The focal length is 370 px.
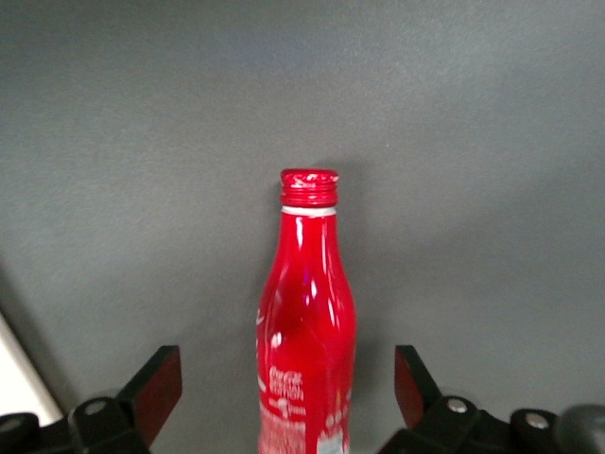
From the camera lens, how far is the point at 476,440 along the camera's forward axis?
89mm

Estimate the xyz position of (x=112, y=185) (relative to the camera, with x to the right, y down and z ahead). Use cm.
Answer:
(-10.5, -2.3, 19.6)

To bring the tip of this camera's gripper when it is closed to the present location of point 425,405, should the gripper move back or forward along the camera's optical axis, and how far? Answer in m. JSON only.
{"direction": "back", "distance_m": 0.053}

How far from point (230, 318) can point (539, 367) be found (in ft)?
0.617

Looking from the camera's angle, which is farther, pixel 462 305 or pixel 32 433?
pixel 462 305

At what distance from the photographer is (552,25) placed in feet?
0.607

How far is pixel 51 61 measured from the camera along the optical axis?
18.4 cm

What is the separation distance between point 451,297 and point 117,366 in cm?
20.0

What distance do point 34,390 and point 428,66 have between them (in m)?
0.286

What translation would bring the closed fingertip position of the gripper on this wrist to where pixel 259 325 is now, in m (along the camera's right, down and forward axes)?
(-0.013, -0.005, 0.024)

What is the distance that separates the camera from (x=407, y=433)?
80 millimetres

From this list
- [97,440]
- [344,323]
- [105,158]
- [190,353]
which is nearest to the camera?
[97,440]

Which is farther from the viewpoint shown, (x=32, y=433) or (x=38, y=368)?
(x=38, y=368)

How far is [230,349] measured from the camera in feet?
0.700

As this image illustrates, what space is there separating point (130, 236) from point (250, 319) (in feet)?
0.265

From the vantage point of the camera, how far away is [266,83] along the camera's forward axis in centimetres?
18.8

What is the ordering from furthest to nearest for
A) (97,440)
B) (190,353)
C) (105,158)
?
(190,353) → (105,158) → (97,440)

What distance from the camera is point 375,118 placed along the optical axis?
7.55 inches

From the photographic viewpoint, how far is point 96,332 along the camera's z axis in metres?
0.210

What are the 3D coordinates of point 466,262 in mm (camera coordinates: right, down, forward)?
(91, 20, 206)

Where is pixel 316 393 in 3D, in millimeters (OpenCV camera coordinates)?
(4, 78, 170)

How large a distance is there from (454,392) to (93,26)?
0.285 meters

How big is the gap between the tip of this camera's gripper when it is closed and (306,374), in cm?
2.1

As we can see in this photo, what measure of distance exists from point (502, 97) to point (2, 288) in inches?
11.61

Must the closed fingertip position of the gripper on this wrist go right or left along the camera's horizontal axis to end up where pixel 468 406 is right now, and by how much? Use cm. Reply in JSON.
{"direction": "right", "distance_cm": 5.2}

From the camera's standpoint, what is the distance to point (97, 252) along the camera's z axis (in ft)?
0.662
